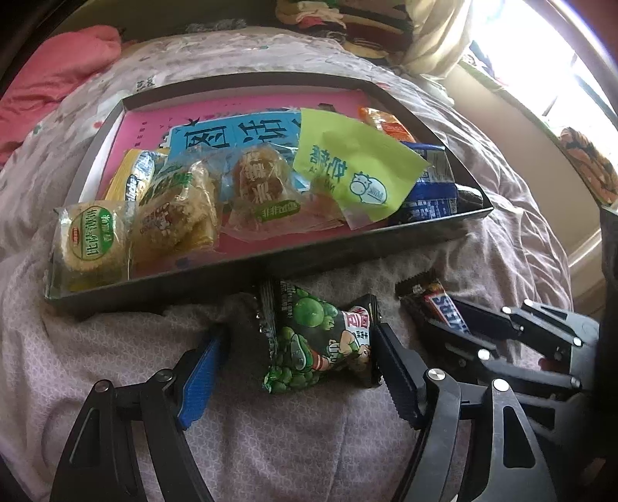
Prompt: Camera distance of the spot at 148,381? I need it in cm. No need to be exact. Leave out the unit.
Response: 7

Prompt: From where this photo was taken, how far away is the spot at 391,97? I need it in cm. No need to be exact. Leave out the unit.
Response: 22

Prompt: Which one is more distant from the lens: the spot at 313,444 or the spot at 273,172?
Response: spot at 273,172

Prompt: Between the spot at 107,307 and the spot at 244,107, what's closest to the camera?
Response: spot at 107,307

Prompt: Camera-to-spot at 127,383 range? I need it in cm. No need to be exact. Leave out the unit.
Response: 7

